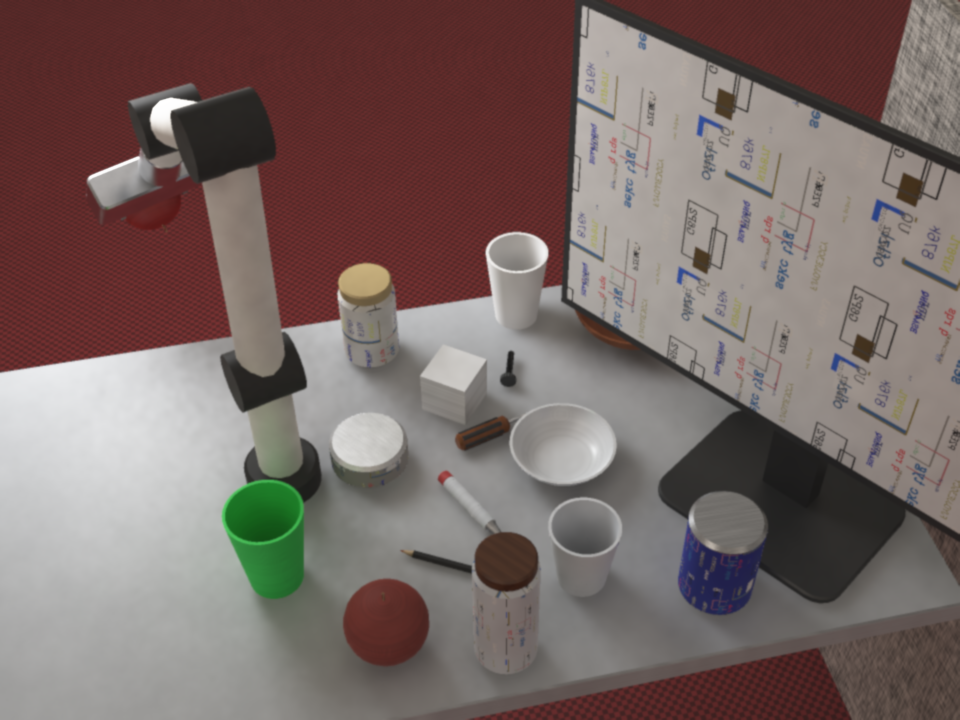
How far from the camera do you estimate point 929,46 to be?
4.495 feet

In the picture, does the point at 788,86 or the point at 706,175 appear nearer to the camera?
the point at 788,86

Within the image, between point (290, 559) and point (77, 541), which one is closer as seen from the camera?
point (290, 559)

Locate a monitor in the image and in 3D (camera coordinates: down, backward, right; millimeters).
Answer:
[772,286], at (-68, -1148, 270)

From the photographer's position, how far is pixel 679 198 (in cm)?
117.1

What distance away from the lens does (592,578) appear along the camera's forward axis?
1211 mm

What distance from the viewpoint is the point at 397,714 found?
1153 millimetres

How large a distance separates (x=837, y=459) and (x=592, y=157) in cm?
38.1

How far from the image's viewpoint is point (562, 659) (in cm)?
119.1

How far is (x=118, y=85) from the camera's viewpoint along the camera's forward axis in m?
3.139

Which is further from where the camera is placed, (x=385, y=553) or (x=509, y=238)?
(x=509, y=238)

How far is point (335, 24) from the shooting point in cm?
333.3

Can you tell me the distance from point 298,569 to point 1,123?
2.196 metres

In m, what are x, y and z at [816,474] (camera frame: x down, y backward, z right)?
(0.117, -1.264, 0.342)

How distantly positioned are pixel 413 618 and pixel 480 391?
33.8 cm

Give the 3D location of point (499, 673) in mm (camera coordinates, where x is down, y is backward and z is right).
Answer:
(296, -1174, 18)

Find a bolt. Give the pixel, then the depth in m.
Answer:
[509,376], 1.431 m

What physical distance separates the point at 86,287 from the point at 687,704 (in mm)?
1501

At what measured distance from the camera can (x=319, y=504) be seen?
132.6 cm
